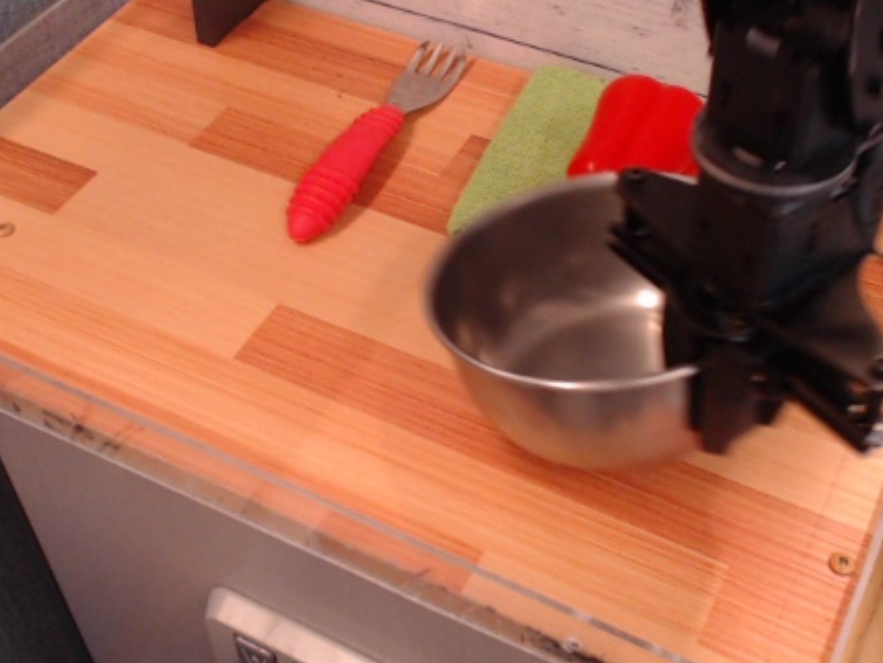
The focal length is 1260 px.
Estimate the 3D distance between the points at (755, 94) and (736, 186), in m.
0.022
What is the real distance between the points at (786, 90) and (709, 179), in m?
0.043
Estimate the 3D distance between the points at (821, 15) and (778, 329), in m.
0.084
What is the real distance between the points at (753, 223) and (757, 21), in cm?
5.4
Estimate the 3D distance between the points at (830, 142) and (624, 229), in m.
0.092
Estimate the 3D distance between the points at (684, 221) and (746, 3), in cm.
8.0
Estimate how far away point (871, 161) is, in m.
0.318
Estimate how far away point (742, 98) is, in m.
0.298
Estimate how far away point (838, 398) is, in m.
0.332
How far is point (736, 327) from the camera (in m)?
0.354
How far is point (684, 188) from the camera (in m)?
0.366
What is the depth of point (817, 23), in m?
0.286
